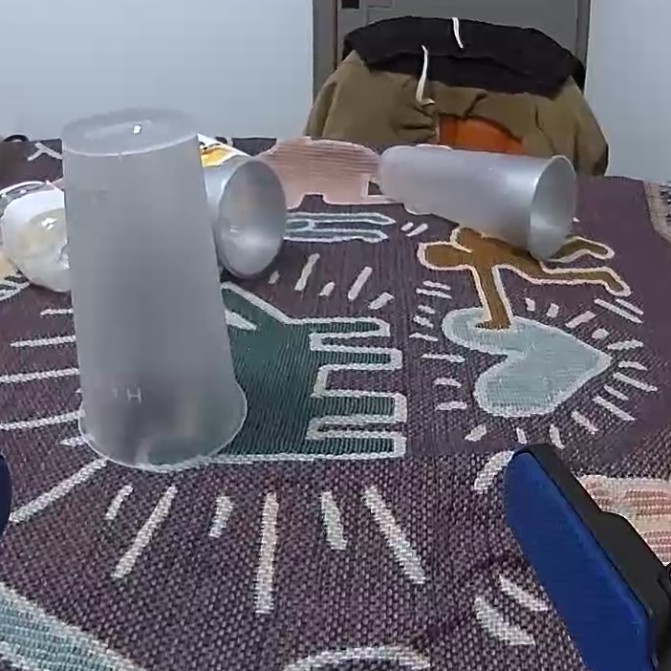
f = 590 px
Question: If you push the frosted plastic cup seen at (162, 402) toward the centre of the photo, on which side of it are you, right or left? Format: JSON
Answer: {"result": "left"}

Question: In which direction, right or left, would the frosted plastic cup travel across the frame if it were brought toward the middle? Format: JSON
Answer: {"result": "right"}

